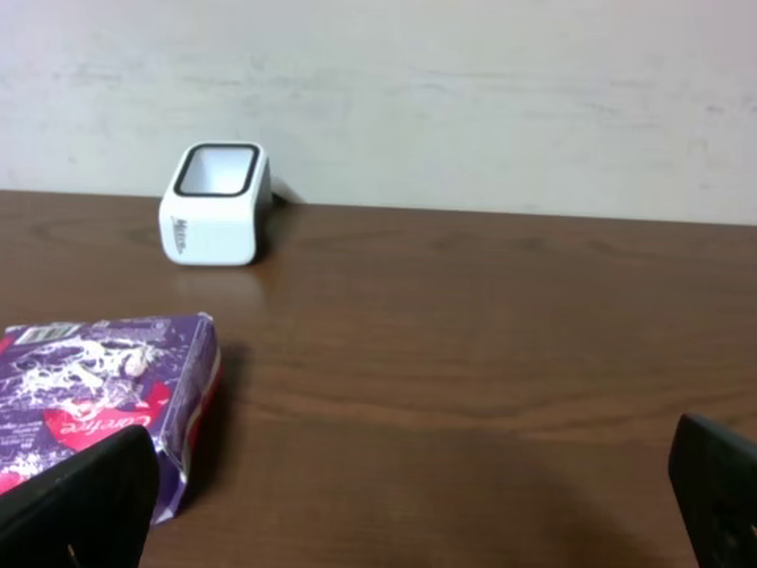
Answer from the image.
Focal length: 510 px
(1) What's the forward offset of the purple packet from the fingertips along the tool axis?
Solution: 14.6 cm
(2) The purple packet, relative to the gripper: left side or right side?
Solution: left
